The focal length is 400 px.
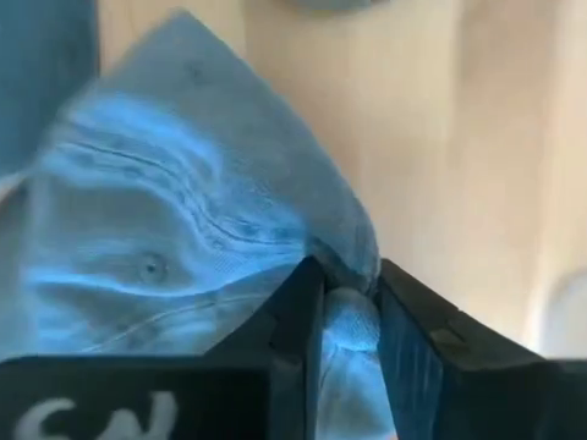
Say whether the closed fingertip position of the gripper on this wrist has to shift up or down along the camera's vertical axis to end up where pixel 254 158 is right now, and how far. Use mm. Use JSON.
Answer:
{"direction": "up", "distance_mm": 36}

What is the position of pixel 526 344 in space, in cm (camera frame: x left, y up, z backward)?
(-13.5, -7.2, -22.4)

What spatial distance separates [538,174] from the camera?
19.7 cm

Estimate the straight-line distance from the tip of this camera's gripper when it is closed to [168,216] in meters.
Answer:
0.060

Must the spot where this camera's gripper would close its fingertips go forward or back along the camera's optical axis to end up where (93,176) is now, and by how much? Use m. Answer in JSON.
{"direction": "forward", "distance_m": 0.022}

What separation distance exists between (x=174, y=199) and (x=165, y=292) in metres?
0.030

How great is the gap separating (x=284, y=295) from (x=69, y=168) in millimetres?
93

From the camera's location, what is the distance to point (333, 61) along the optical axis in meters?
0.186

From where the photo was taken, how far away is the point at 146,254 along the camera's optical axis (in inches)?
5.08

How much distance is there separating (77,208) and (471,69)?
176 millimetres

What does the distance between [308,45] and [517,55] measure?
9.8 cm

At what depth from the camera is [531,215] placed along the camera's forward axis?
20.3cm

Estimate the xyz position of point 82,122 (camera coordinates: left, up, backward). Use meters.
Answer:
(0.066, 0.030, -0.127)

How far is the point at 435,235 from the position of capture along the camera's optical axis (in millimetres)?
208

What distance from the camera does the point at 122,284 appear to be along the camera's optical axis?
0.132m

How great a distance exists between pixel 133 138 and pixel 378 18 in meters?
0.124

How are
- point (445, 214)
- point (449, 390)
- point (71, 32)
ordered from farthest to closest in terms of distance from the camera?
point (445, 214) > point (71, 32) > point (449, 390)

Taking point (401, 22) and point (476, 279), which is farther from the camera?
point (476, 279)

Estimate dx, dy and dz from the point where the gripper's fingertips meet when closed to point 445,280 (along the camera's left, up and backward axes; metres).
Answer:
(-0.068, -0.015, -0.106)

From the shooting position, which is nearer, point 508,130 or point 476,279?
point 508,130

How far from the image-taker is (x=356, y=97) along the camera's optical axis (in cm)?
19.0

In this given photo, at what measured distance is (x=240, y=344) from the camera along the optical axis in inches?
2.49

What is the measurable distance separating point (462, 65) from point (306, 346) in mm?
171

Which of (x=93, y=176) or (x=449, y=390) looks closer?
(x=449, y=390)

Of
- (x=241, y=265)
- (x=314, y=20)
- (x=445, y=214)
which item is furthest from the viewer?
(x=445, y=214)

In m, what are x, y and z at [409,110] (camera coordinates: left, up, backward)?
(-0.056, 0.053, -0.191)

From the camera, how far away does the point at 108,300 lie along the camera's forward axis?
0.134 metres
